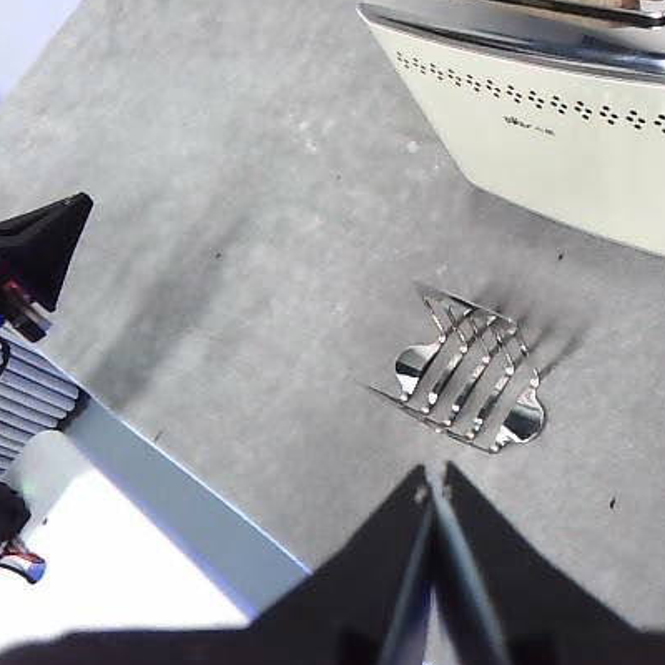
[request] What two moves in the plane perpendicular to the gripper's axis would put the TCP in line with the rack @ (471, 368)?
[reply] 0.023 m right, then 0.119 m down
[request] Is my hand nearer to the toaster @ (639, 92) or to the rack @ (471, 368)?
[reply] toaster
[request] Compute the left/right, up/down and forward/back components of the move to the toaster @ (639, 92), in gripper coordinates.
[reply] 0.083 m right, then 0.055 m up, then 0.221 m forward
